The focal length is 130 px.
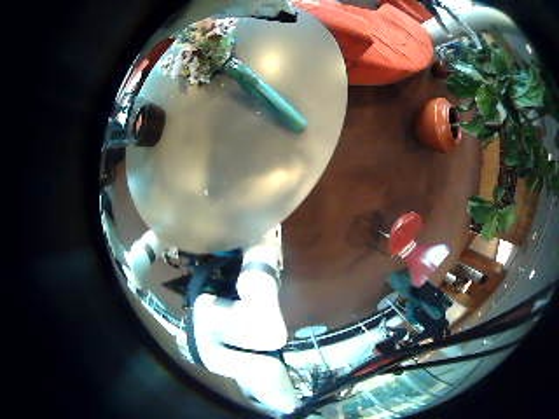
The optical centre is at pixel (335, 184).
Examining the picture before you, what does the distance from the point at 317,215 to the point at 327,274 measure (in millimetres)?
809

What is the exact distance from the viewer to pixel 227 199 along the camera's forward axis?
0.856 ft

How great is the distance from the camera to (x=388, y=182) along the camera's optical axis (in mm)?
1453

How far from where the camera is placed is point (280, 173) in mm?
301

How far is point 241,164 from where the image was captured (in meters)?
0.26

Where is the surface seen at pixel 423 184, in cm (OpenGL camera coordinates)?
(131.1, 0.5, -172.6)

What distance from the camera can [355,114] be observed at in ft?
3.86

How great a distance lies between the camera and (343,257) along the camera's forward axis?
55.05 inches

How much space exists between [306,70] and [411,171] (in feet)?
5.56

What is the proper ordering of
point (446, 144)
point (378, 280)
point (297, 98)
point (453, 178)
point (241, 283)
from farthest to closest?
point (453, 178) > point (378, 280) > point (446, 144) > point (297, 98) > point (241, 283)

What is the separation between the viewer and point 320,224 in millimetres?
1230

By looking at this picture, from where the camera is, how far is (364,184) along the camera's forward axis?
1.33 metres

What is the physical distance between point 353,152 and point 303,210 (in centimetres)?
71.9

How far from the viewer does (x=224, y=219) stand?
26.2 cm

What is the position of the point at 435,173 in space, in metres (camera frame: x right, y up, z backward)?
(1.655, 0.179, -1.830)

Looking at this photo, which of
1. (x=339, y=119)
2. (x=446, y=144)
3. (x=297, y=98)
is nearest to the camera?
(x=297, y=98)

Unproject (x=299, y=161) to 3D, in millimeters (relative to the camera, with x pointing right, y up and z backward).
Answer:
(-89, 57, -314)

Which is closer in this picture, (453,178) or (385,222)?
(385,222)

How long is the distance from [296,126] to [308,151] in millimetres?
67

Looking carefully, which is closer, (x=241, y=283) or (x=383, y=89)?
(x=241, y=283)

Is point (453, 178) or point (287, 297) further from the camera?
point (453, 178)

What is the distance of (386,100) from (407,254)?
166.8 centimetres

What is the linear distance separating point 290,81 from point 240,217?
0.37m
